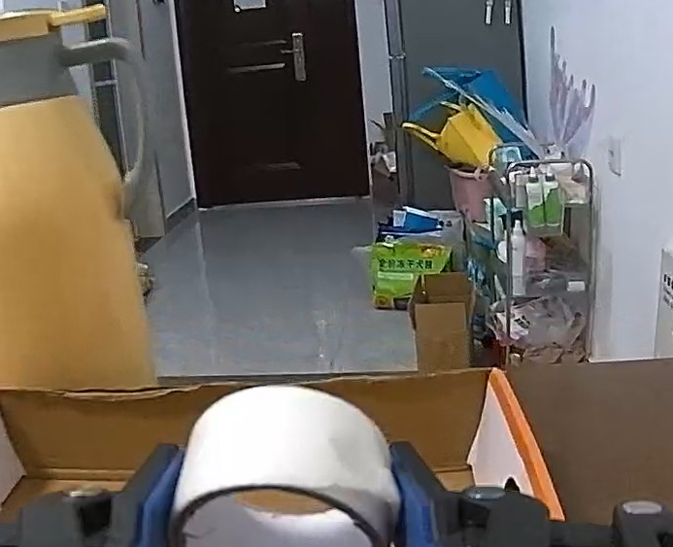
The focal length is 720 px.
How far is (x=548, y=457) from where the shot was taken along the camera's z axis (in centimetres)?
45.5

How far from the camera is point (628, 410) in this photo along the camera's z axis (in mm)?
501

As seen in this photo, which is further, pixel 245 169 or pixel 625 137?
pixel 245 169

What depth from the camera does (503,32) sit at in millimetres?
2840

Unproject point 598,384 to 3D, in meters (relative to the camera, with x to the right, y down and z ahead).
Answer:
(0.209, 0.086, 0.545)

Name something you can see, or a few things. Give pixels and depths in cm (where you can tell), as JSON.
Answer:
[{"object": "white tape roll", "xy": [284, 508]}, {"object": "open cardboard box", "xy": [515, 445], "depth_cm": 35.7}]

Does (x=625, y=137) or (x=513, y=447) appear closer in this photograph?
(x=513, y=447)

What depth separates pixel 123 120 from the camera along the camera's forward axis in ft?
12.726

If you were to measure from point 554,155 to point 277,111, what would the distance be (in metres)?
2.760

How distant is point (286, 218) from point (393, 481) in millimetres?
4439

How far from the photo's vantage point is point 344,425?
126 millimetres

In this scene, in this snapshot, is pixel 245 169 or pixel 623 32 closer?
pixel 623 32

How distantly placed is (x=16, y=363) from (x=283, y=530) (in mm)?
398

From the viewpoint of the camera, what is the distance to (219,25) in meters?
4.558

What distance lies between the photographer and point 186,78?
4.667 m

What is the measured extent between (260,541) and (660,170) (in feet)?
4.937

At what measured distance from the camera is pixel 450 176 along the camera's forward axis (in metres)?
2.966

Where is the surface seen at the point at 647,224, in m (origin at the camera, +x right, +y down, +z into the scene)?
(0.709, -0.112, 1.541)
